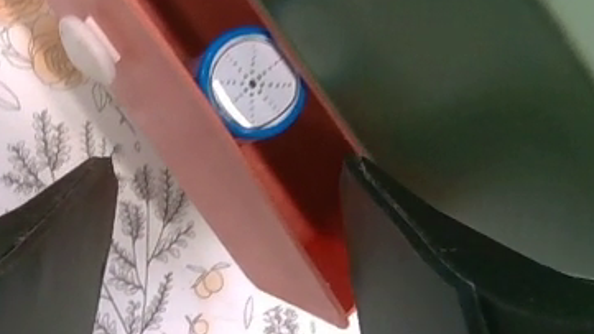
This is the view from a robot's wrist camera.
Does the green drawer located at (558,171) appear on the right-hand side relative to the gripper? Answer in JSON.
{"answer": true}
